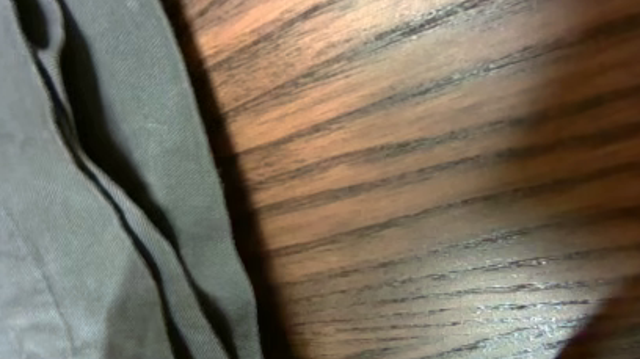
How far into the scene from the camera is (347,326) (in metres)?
0.11

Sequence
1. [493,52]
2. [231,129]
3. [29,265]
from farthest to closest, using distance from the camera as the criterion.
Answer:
[29,265] → [231,129] → [493,52]

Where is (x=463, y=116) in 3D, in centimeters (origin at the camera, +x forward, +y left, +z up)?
(8.3, -2.3, 1.0)

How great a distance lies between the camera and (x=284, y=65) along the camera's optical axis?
0.297ft

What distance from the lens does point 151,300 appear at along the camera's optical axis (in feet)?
0.39

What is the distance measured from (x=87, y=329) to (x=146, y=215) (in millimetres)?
40

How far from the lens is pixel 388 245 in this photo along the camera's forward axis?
0.319 feet

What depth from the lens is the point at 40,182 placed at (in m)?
0.12

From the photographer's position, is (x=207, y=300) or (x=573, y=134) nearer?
(x=573, y=134)

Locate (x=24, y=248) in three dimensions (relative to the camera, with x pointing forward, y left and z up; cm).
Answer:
(12.8, 7.7, -1.8)

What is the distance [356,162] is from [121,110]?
1.99 inches

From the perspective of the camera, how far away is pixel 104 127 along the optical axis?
0.11 metres

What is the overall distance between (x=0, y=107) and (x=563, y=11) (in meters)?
0.12

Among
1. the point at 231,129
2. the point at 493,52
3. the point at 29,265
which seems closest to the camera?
the point at 493,52

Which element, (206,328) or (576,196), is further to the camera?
(206,328)

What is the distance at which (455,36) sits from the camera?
3.11 inches

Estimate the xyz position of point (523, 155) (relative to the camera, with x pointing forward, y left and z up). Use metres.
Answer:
(0.082, -0.032, 0.004)

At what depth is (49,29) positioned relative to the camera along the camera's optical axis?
0.340ft

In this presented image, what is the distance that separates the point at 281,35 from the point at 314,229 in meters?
0.04

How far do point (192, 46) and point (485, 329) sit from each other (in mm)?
77

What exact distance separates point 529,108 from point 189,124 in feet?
0.20

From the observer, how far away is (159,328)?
120mm

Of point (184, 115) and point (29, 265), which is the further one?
point (29, 265)
